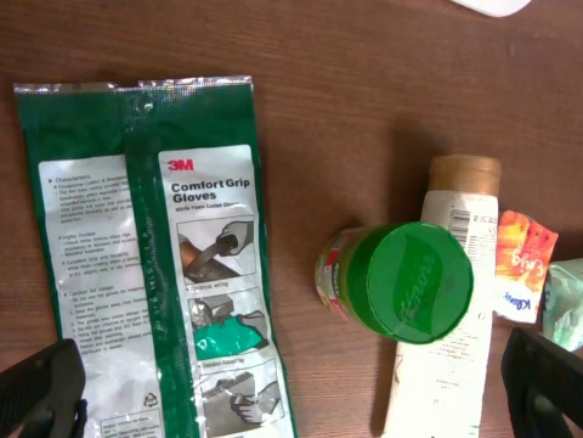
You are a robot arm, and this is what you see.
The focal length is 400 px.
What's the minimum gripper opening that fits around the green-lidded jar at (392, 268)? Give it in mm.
59 millimetres

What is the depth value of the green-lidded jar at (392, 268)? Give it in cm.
21 centimetres

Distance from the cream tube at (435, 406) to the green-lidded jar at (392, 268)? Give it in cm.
13 centimetres

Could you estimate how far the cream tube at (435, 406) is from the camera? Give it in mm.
275 millimetres

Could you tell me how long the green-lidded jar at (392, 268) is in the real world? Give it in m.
0.10 metres

